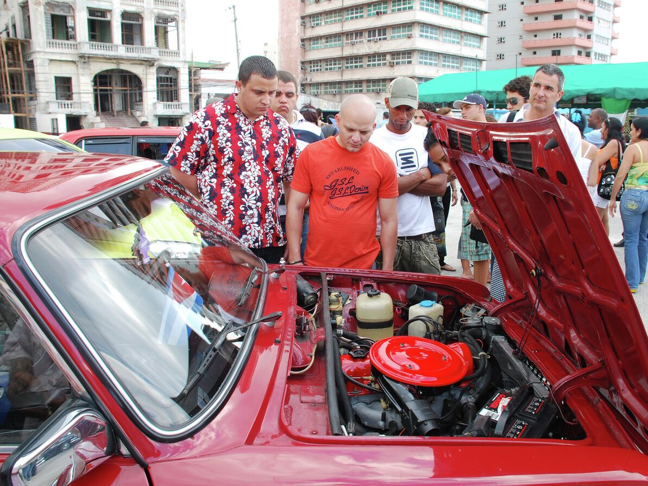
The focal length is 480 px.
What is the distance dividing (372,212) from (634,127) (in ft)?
13.7

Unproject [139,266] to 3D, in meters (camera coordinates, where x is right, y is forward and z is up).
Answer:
(-0.63, 1.66, -0.08)

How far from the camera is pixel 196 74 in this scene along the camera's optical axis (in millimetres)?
47232

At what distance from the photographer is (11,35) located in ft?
136

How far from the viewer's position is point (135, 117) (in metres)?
41.1

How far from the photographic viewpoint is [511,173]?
5.74 feet

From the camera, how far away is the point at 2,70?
40.4m

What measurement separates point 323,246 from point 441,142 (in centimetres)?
126

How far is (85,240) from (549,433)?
5.58 feet

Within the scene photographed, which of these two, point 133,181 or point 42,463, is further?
point 133,181

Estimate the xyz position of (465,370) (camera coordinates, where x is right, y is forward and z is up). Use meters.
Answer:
(0.58, 1.97, -0.52)

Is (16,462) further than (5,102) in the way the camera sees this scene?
No

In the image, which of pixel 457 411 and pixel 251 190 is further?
pixel 251 190

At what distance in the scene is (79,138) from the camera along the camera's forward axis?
7105 millimetres

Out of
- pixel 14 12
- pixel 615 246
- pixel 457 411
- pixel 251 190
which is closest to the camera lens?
pixel 457 411

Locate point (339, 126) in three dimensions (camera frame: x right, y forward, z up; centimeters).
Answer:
(11, 324, 79)

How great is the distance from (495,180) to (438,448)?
120cm

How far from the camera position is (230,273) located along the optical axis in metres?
2.18

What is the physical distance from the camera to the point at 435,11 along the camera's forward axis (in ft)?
192

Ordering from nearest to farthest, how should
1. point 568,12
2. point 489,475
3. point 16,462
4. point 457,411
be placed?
1. point 16,462
2. point 489,475
3. point 457,411
4. point 568,12

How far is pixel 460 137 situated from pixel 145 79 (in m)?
44.9

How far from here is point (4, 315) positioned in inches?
53.5

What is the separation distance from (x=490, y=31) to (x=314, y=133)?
81583 millimetres
